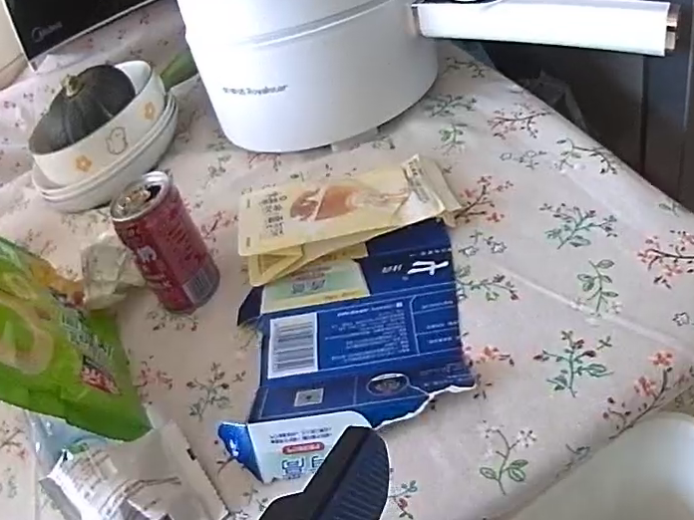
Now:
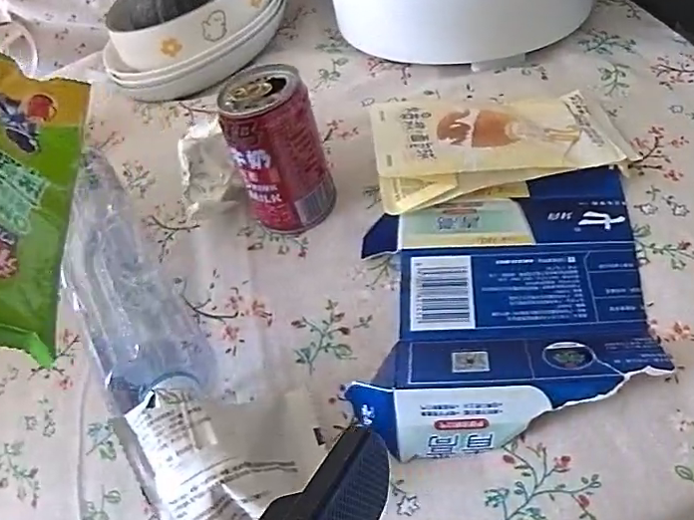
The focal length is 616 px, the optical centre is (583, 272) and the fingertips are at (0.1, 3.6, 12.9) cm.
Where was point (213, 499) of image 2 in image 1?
out of view
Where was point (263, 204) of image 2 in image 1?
[159, 291]
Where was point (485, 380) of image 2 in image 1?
[318, 410]
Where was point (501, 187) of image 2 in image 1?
[343, 251]
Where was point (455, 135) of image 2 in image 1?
[304, 212]
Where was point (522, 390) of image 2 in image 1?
[346, 415]
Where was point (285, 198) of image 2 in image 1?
[174, 284]
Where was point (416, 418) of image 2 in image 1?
[268, 446]
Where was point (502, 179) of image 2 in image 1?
[341, 244]
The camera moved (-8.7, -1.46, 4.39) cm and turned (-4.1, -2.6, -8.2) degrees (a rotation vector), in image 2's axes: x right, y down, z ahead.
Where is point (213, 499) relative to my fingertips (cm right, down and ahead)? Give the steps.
Same point in image 1: out of view, so can't triangulate
Estimated depth ≈ 19.6 cm
Right of the camera ≈ -14.4 cm
Down from the camera ≈ 8.8 cm
From the fingertips = (right, down, depth) − fingertips = (-14.4, 8.8, 19.6) − (0.1, 3.6, 12.9) = (-14.5, 5.2, 6.7) cm
Is that point where the fingertips would close? no
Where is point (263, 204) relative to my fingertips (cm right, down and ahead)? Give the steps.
Same point in image 1: (159, 291)
Lens distortion: too large to triangulate
Estimated depth ≈ 30.5 cm
Right of the camera ≈ -17.6 cm
Down from the camera ≈ -3.8 cm
From the fingertips = (right, down, depth) − fingertips = (-17.6, -3.8, 30.5) − (0.1, 3.6, 12.9) = (-17.7, -7.4, 17.6) cm
Is that point where the fingertips would close? no
